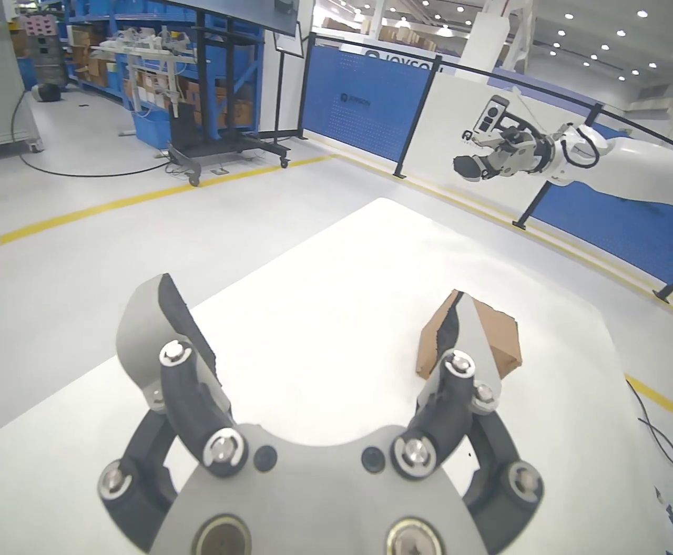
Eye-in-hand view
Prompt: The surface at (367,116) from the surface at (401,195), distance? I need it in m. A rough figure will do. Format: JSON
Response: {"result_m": 1.2}

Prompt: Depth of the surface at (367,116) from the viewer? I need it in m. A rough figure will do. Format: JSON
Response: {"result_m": 2.9}

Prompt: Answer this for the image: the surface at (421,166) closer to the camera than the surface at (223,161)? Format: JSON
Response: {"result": false}

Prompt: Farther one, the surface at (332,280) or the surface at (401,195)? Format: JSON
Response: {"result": "surface at (401,195)"}

